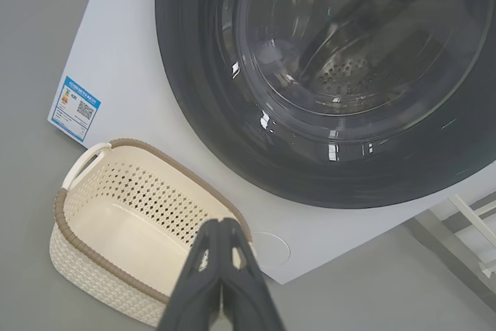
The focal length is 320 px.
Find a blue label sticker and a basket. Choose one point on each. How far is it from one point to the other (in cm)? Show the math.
Blue label sticker: pixel (76, 109), depth ≈ 55.3 cm
Basket: pixel (133, 206), depth ≈ 59.8 cm
Offset in the image plane ≈ 19.7 cm
Depth offset = 59.8 - 55.3 = 4.5 cm
Distance = sqrt(offset in the image plane^2 + depth offset^2) = sqrt(19.7^2 + 4.5^2) = 20.2 cm
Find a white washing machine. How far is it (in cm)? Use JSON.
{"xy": [335, 72], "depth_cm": 43.0}
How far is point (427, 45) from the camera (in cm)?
37.9
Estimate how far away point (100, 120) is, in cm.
55.2
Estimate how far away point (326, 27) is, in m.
0.403
